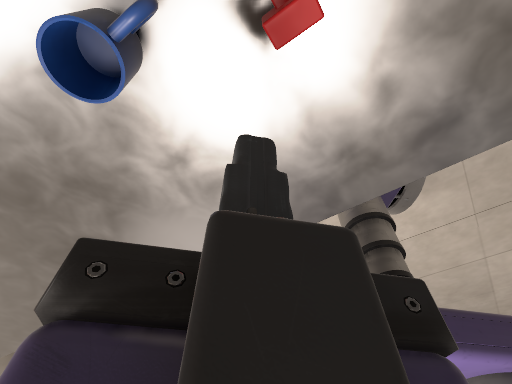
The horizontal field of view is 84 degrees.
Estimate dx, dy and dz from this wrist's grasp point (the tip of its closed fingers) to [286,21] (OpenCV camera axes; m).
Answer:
(0.023, -0.100, 0.041)

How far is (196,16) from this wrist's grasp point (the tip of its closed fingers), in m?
0.153

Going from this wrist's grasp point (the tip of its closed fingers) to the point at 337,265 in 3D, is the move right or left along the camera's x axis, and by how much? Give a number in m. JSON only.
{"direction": "right", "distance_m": 0.017}

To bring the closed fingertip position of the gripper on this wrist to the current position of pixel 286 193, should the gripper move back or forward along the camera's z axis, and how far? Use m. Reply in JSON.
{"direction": "back", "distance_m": 0.042}

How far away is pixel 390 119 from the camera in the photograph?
0.290 m

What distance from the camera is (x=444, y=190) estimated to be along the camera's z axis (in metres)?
1.547

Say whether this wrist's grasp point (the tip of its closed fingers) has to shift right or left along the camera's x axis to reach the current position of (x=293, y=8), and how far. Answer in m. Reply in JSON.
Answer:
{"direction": "right", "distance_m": 0.028}

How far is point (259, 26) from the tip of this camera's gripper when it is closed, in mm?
143

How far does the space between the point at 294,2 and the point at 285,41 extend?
0.079 ft

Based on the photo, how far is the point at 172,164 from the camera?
32.5 cm

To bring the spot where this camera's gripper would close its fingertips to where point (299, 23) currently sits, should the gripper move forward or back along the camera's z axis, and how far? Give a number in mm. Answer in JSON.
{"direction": "forward", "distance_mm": 42}

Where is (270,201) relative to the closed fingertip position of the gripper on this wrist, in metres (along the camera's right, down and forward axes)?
(0.008, 0.023, -0.048)

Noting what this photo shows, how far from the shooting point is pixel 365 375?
3.8 cm

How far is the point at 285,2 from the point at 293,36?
0.024m

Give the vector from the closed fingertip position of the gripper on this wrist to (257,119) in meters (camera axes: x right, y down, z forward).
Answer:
(0.004, -0.055, 0.133)

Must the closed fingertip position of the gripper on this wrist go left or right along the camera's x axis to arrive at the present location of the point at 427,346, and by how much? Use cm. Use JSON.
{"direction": "right", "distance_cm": 4.2}

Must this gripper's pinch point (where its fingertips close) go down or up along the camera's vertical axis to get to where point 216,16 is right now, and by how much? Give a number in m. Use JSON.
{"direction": "up", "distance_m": 0.124}

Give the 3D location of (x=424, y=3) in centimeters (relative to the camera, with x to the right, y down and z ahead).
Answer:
(13.4, -15.0, 22.6)

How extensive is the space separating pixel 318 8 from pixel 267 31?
0.122 ft

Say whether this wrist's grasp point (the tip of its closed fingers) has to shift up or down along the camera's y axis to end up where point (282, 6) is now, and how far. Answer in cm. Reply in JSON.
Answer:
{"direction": "up", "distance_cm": 11.2}
